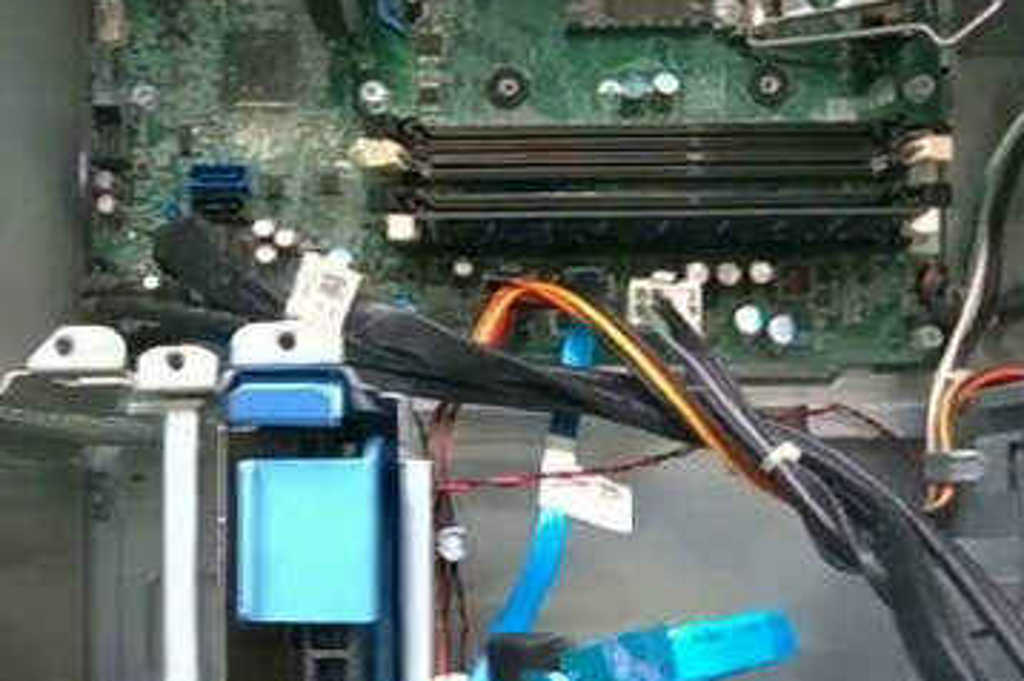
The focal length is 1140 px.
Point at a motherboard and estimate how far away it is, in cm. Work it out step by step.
Position in the image: (424, 41)
Opposite edges: (95, 70), (939, 70)
Size in pixels = 939 - 95 = 844 px
True size: about 24.2 cm
Distance from the camera = focal length * true size / size in pixels = 1140 * 24.2 / 844 = 32.7 cm
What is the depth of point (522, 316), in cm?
29.5
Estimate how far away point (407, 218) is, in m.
0.30
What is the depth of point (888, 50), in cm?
32.1
